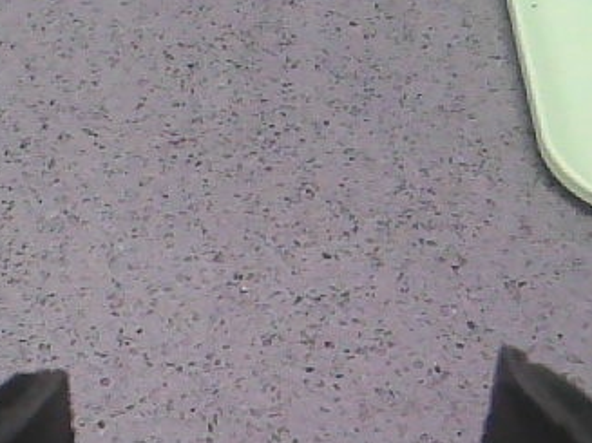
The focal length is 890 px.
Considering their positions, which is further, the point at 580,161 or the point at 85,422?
the point at 580,161

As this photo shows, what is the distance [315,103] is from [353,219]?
55 millimetres

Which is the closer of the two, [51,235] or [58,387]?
[58,387]

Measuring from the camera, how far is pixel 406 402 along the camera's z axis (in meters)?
0.27

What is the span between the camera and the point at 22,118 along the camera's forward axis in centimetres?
32.3

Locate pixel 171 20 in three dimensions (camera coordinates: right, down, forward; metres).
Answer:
(-0.051, -0.082, 0.361)

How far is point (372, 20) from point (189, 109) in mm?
92

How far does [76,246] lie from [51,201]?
0.069ft

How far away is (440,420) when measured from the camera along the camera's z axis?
0.889 feet

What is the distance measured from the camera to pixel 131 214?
0.30m

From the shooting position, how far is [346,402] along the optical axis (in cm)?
27.1

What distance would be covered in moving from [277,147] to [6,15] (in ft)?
0.41

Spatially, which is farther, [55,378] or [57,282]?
[57,282]

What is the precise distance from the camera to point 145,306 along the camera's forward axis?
28.3 cm

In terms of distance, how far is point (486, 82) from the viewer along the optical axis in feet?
1.17

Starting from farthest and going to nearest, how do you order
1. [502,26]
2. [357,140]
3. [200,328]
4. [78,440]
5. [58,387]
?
1. [502,26]
2. [357,140]
3. [200,328]
4. [78,440]
5. [58,387]

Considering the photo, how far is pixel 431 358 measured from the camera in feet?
0.93

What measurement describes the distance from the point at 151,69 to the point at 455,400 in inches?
6.69

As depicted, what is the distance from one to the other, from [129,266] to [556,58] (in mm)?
196

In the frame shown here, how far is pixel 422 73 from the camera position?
0.36m

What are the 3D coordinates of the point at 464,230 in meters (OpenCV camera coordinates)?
(0.059, 0.003, 0.313)

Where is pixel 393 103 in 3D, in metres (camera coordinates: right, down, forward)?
(0.038, -0.046, 0.345)

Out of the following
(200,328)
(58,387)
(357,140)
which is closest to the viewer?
(58,387)
